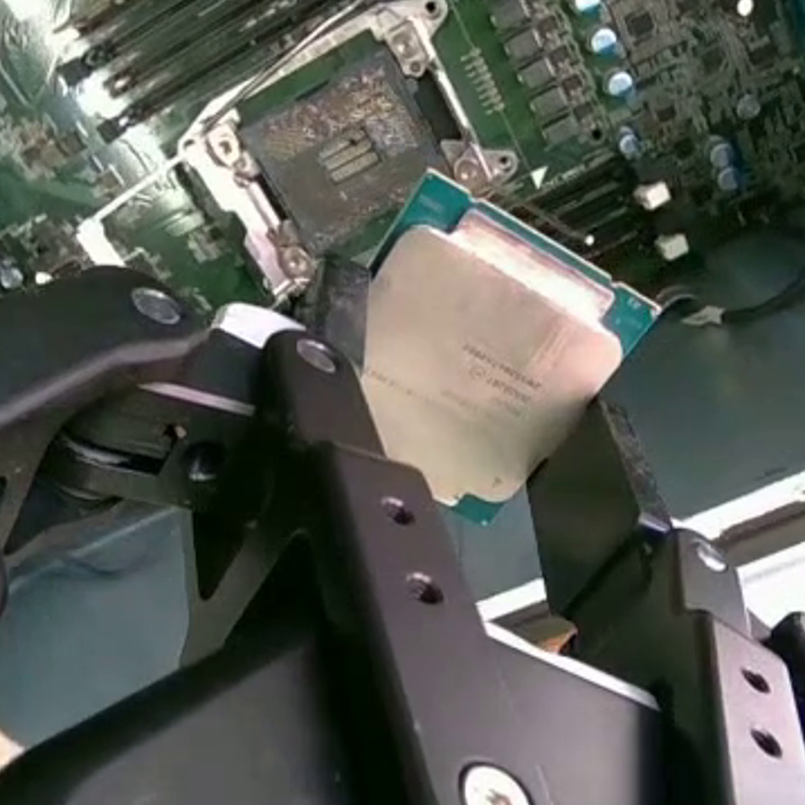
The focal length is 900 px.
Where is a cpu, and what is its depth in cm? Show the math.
Pixel: (500, 351)
Opposite edges: (370, 284), (574, 419)
Span in pixels = √((574 − 370)² + (419 − 284)²) = 245 px
True span ≈ 4.0 cm
Depth = focal length × true span / span in pixels = 900 × 4.0 / 245 = 14.7 cm
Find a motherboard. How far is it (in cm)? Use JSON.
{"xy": [630, 37], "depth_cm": 29.0}
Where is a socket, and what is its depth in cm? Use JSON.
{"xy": [340, 138], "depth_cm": 30.6}
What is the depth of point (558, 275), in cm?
14.0
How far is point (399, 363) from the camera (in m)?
0.15
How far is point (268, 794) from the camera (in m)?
0.06
